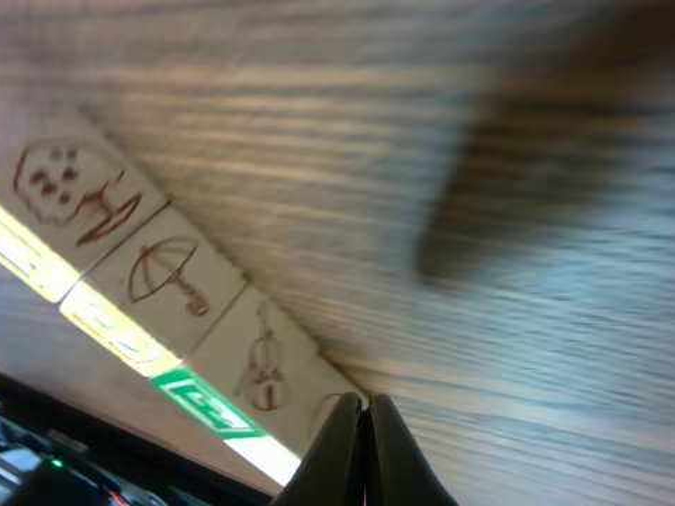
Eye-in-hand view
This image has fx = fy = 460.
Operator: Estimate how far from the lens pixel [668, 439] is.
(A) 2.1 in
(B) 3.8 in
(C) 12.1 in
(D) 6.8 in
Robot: (B)
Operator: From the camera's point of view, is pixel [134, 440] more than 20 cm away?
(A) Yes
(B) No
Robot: (A)
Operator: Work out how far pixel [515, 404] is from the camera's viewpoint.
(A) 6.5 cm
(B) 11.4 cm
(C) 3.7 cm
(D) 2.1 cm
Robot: (B)
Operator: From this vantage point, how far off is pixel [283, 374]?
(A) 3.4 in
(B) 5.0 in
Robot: (B)
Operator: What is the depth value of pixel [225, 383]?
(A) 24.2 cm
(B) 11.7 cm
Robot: (B)
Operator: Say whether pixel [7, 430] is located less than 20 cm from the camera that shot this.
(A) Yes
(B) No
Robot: (B)
